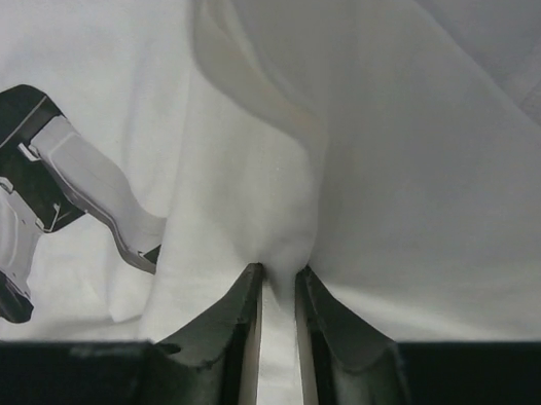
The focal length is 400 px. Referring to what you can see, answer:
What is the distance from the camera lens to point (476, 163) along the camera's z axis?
101mm

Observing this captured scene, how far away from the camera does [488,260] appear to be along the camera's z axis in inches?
4.55

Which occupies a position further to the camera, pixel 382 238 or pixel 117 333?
pixel 117 333

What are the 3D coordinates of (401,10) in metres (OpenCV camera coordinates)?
(0.029, -0.042, 0.089)

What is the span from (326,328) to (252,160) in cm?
6.0

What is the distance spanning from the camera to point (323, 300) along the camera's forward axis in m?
0.104

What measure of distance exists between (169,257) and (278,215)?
0.175ft

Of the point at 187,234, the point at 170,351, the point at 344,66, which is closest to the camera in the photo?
the point at 170,351

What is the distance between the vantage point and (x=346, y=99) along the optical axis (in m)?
0.105

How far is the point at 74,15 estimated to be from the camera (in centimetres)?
12.4

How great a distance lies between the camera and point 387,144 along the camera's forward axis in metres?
0.107

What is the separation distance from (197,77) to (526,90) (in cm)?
8.4

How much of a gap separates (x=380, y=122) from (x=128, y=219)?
113 mm

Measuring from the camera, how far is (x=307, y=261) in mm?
139

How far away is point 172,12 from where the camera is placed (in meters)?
0.110

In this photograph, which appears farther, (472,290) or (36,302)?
(36,302)

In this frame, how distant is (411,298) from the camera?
0.442 ft

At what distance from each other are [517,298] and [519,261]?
0.015 meters

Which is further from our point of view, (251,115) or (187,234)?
(187,234)

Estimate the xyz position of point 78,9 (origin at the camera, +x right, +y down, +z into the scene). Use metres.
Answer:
(-0.057, -0.057, 0.122)

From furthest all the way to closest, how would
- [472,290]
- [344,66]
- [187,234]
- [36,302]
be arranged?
[36,302] → [187,234] → [472,290] → [344,66]

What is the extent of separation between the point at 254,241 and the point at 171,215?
0.033 meters

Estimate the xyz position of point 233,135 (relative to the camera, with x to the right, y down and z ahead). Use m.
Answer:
(-0.011, -0.020, 0.125)
